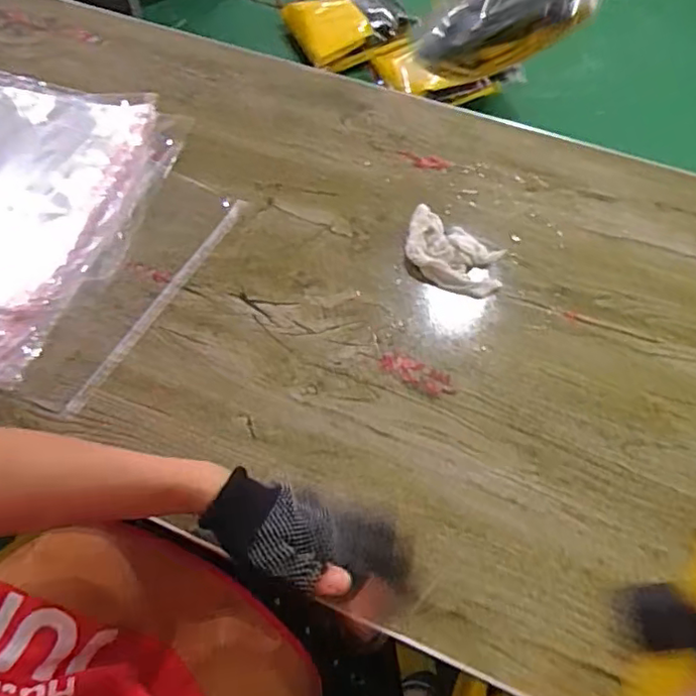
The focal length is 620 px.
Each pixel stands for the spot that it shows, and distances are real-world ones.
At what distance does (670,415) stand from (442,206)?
0.319 meters

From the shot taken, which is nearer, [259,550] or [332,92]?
[259,550]

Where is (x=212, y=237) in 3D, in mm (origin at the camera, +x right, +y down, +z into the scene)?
(-148, -120, 678)

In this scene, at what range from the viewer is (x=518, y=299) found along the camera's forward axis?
0.632 m

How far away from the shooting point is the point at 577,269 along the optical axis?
2.148 feet

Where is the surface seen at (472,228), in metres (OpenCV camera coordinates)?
(0.138, -0.132, 0.689)

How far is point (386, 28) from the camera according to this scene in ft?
5.018

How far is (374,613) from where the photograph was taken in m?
0.472

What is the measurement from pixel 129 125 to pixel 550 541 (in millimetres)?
646

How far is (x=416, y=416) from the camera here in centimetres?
56.4

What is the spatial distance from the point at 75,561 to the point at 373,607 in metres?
0.259

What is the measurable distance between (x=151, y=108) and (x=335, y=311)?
1.203ft

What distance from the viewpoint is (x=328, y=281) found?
64.5 centimetres

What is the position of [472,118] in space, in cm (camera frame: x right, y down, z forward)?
(15.8, -29.1, 78.8)

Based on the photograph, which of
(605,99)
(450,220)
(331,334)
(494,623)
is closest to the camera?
(494,623)

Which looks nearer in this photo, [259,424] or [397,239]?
[259,424]

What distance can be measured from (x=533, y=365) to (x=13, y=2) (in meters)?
0.900

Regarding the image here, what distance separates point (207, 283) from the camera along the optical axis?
64.4cm

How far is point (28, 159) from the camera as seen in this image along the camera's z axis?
2.393 ft

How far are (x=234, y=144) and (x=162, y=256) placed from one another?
0.608 ft

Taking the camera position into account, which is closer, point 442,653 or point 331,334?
point 442,653

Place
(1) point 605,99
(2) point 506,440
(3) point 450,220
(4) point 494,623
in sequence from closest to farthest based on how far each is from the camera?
(4) point 494,623
(2) point 506,440
(3) point 450,220
(1) point 605,99

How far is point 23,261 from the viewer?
2.122 ft
